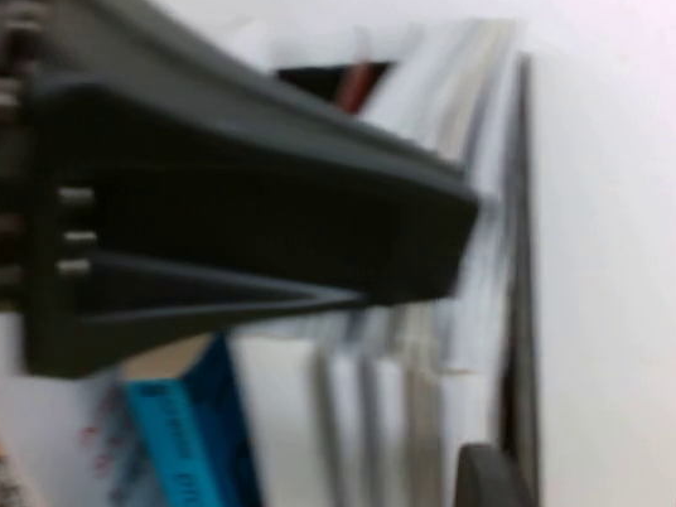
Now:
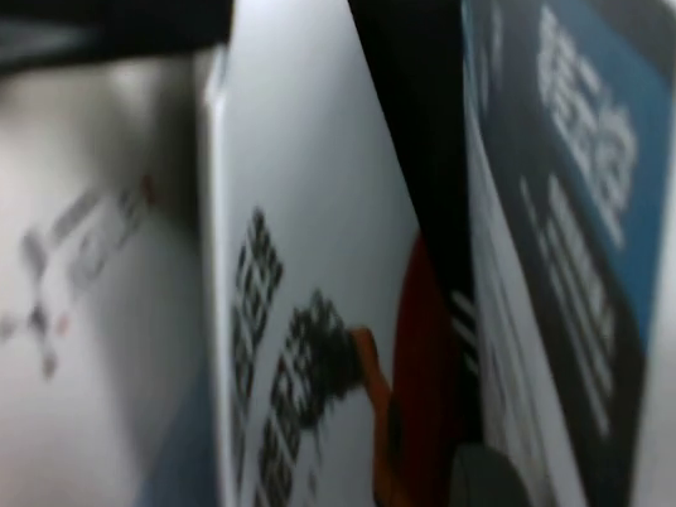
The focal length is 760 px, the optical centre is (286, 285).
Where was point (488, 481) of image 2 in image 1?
on the gripper
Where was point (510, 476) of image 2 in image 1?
on the gripper
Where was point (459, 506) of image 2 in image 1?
on the gripper
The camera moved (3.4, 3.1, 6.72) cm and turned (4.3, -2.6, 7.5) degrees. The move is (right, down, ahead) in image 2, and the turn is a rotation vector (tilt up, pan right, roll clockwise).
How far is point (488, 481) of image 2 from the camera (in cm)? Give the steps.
Match in image 1: it moves with the camera, so can't triangulate
Depth ~ 9.8 cm
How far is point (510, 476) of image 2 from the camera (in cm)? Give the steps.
Match in image 1: it moves with the camera, so can't triangulate
Depth ~ 10.1 cm
